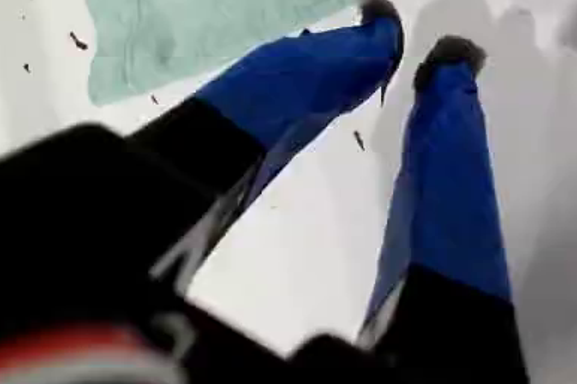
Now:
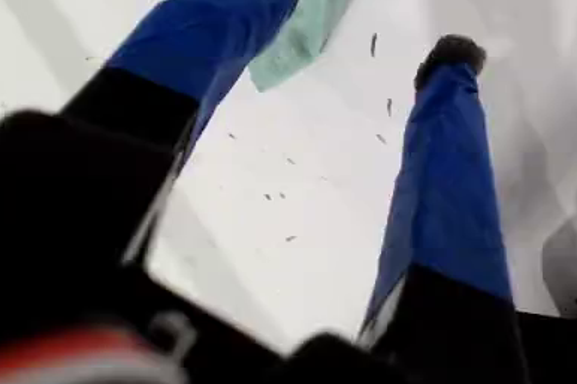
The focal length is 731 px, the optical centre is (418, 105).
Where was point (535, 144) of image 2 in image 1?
out of view
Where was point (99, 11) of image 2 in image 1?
out of view
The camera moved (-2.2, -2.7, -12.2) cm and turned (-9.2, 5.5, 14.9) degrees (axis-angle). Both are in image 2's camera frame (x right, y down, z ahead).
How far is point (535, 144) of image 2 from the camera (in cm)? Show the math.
Same point in image 1: out of view, so can't triangulate
Depth by eye ≈ 32.1 cm
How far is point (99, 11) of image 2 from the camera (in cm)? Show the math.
Same point in image 1: out of view, so can't triangulate
Depth by eye ≈ 36.7 cm
